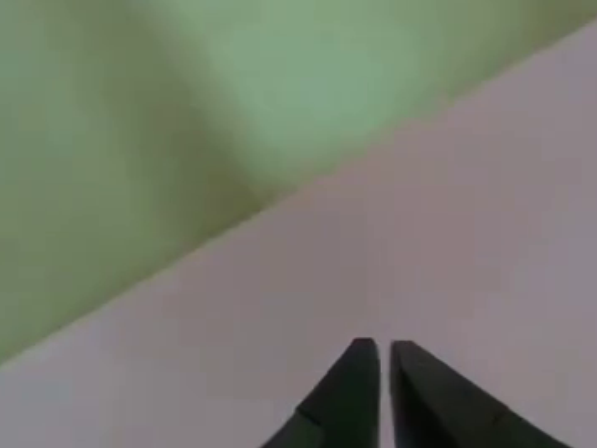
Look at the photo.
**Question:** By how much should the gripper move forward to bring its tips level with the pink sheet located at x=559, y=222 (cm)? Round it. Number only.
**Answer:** 3

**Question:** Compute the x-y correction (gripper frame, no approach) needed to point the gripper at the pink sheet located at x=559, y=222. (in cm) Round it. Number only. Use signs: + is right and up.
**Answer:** 4, 2

